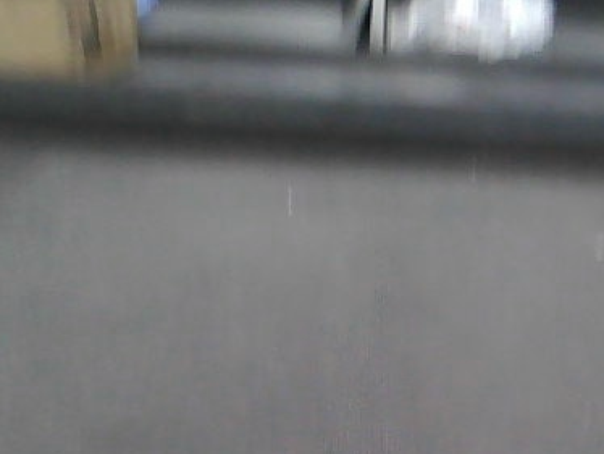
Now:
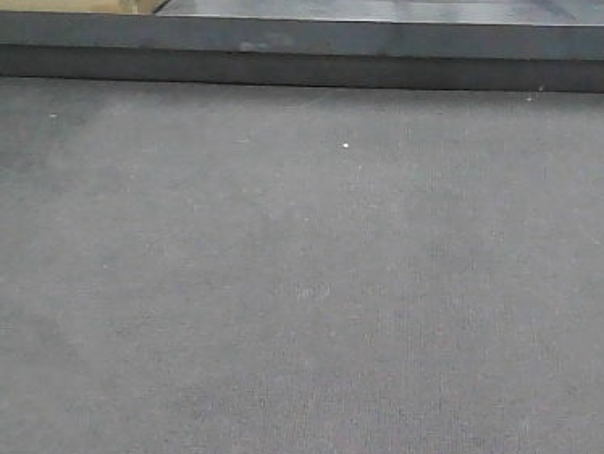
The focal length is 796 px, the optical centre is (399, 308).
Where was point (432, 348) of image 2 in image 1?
[373, 391]
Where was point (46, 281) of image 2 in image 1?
out of view
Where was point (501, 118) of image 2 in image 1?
[445, 186]
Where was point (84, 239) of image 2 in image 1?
[8, 287]
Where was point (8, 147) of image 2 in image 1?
out of view
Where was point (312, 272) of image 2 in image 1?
[249, 319]
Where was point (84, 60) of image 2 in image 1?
[26, 124]
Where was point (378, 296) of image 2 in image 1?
[318, 342]
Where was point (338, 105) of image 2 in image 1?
[283, 171]
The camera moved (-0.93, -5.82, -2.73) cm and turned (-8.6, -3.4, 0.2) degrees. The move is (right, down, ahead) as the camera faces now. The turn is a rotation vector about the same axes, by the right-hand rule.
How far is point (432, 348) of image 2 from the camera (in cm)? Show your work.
Same point in image 1: (373, 391)
Lens distortion: small
With the camera's turn undone = (373, 391) rotated by (8.6, 3.4, -0.2) degrees = (420, 271)
Shift in y = 271 - 348 = -77 px
Pixels from centre = 271 - 308 = -37 px
Depth = (focal length * move down - pixels from centre * move ahead) / shift = (796 * (-5.82) - (-37) * (-2.73)) / (-77) = (-4632.72 - 101.01) / (-77) = -4733.73 / (-77) = 61.5 cm
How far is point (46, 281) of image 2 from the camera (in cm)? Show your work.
Same point in image 1: out of view, so can't triangulate
Depth: about 67.0 cm
